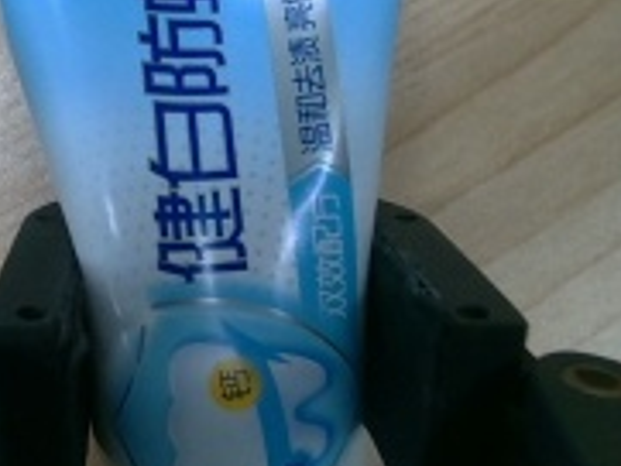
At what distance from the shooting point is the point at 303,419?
78 mm

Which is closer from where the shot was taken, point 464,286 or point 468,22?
point 464,286

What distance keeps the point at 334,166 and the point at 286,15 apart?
1.6 cm

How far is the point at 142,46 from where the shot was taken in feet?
0.242

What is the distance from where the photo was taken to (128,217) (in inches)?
2.94

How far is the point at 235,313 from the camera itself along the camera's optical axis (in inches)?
2.98

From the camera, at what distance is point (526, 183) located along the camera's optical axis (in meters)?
0.116

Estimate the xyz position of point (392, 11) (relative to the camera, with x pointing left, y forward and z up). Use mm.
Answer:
(-8, 82, 24)

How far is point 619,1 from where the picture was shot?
0.115 metres

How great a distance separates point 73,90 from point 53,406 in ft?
0.105

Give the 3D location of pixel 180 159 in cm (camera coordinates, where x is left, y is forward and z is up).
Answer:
(1.3, 7.5, 0.8)

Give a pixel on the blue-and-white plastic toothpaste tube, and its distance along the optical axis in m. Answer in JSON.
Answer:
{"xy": [207, 149], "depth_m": 0.075}

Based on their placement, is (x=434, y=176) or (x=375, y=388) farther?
(x=434, y=176)

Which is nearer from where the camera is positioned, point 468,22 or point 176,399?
point 176,399

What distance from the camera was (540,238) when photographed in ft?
0.386

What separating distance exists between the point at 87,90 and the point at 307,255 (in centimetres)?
2.8

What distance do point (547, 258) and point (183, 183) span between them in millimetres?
64

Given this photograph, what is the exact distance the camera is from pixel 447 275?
81 mm
